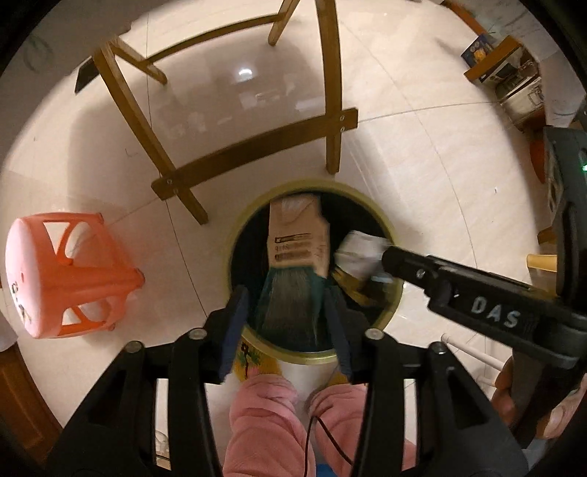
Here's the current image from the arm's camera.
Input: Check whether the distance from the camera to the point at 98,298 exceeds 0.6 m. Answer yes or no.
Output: No.
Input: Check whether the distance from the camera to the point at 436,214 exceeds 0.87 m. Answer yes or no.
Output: No.
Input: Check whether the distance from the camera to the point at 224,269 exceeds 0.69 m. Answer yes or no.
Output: No.
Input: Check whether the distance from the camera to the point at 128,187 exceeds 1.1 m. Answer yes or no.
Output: No.
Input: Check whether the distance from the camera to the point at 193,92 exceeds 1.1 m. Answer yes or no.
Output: No.
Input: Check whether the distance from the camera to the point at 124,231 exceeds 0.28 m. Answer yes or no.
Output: Yes.
